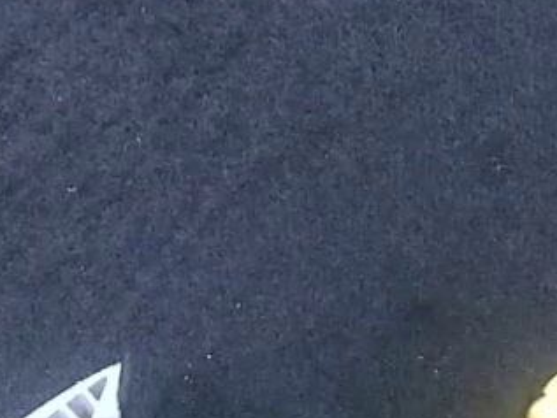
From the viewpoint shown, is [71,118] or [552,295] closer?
[71,118]

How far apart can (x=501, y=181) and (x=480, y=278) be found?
0.03m

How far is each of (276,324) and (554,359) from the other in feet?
0.23

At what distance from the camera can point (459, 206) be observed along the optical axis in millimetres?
195

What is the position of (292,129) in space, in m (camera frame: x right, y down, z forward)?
(0.003, -0.018, 0.185)

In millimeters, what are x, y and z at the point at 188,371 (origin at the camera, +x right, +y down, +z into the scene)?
(-18, 34, 163)

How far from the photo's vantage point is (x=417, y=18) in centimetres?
20.5

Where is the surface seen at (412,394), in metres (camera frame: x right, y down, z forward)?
(0.030, 0.041, 0.178)

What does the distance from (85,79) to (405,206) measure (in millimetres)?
78

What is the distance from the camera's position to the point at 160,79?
177 mm

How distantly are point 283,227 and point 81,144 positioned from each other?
0.05m

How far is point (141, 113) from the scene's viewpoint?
0.17 m

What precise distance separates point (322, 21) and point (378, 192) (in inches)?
1.68

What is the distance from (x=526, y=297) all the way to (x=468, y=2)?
76mm

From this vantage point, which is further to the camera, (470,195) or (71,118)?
(470,195)

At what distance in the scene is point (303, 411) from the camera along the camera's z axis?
16.9cm

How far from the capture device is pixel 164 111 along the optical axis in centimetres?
17.5

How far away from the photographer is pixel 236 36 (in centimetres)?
18.6

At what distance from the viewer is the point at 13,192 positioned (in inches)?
6.30

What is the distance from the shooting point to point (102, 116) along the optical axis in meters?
0.17
